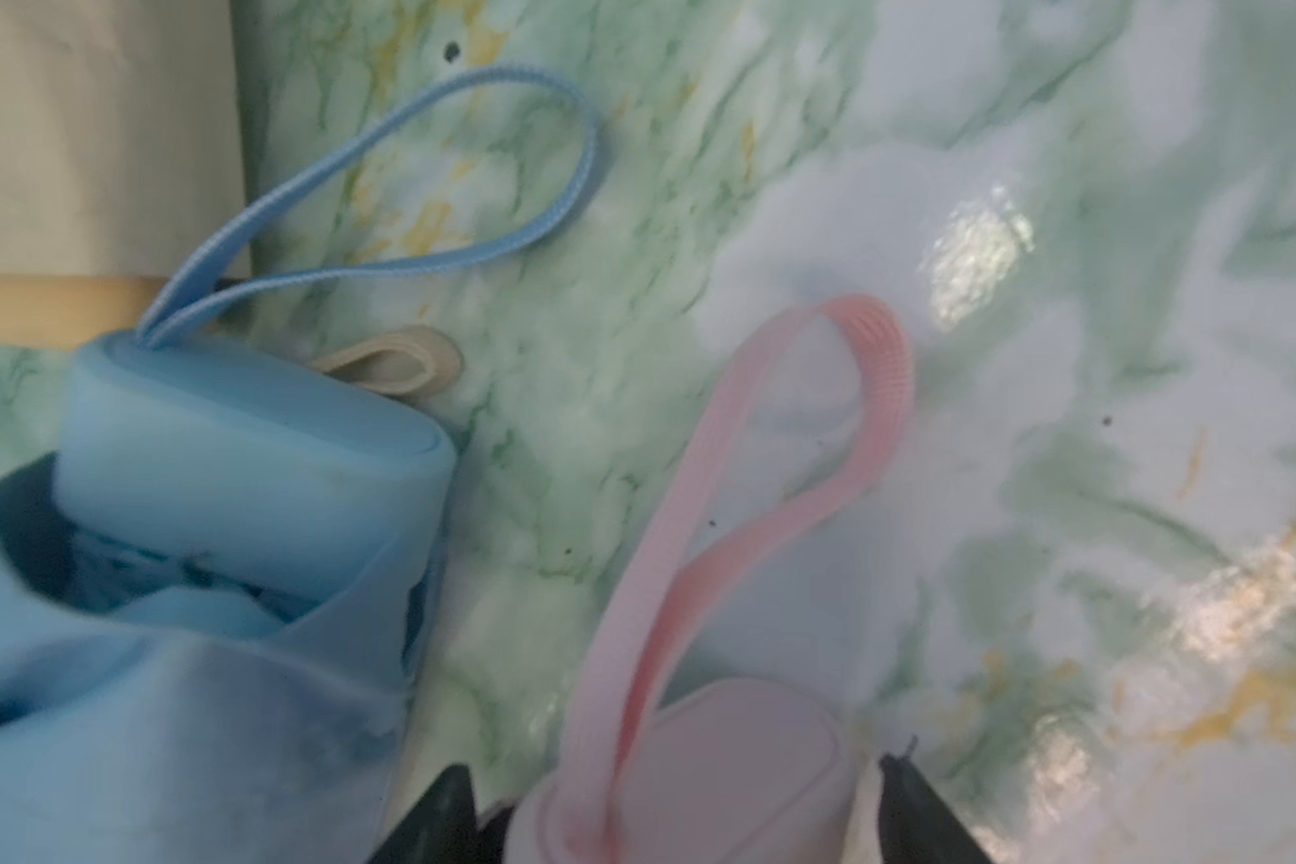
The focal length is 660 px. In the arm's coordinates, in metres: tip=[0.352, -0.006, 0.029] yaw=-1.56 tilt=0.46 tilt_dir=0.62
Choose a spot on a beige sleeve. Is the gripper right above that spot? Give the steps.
Beige sleeve: at (11, 34)
Where the gripper would land: (690, 736)
Gap right in the image ≈ -0.088 m
Gap up in the image ≈ 0.100 m
Image right, in the arm's axes = (cos(yaw), sin(yaw)) = (cos(-1.56), sin(-1.56)) = (0.011, -1.000)
Image up, in the arm's axes = (-sin(yaw), cos(yaw)) = (1.000, 0.011)
Move = gap right · image right + gap up · image up = -0.088 · (0.011, -1.000) + 0.100 · (1.000, 0.011) = (0.099, 0.089) m
Goal = tip + move = (0.352, -0.006) + (0.099, 0.089) = (0.451, 0.083) m
Distance to move = √(0.099² + 0.089²) = 0.133 m
Lined up (within 0.02 m)? 0.133 ≥ 0.02, so no
